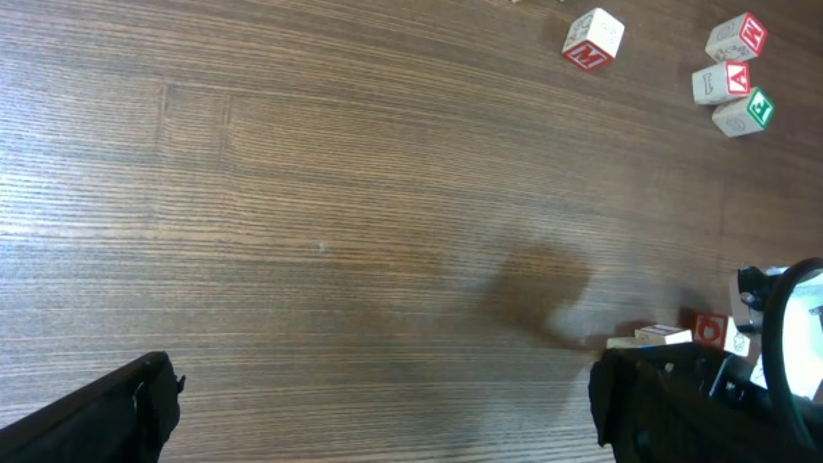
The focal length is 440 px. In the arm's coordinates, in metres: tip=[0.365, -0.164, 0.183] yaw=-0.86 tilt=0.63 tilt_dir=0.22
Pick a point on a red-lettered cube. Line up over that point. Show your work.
Red-lettered cube: at (593, 42)
Where the gripper would land: (289, 297)
Error right in the image ≈ 0.221 m
Error up in the image ≈ 0.192 m
Image right, in the arm's axes = (cos(yaw), sin(yaw)) = (cos(-0.86), sin(-0.86)) = (0.652, -0.758)
Image up, in the arm's axes = (-sin(yaw), cos(yaw)) = (0.758, 0.652)
Move = error right × image right + error up × image up = 0.221 × (0.652, -0.758) + 0.192 × (0.758, 0.652) = (0.290, -0.042) m
Target = tip + move = (0.365, -0.164) + (0.290, -0.042) = (0.655, -0.206) m
Length of the move = √(0.290² + (-0.042)²) = 0.293 m
Already lined up (within 0.02 m)? 0.293 ≥ 0.02, so no
